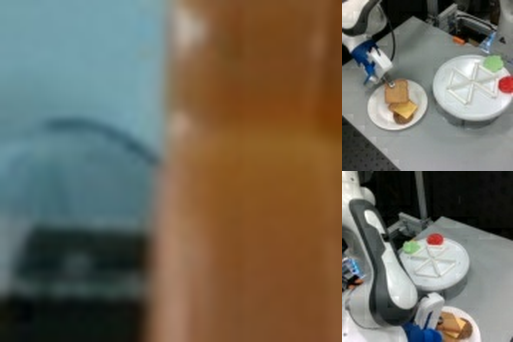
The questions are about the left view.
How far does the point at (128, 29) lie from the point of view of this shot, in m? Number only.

0.277

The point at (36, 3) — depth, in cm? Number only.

32.2

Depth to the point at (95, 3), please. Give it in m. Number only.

0.290

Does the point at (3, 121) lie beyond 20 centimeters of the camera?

Yes.

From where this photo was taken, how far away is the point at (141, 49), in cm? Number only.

27.4

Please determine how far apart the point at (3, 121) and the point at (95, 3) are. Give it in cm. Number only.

8.4

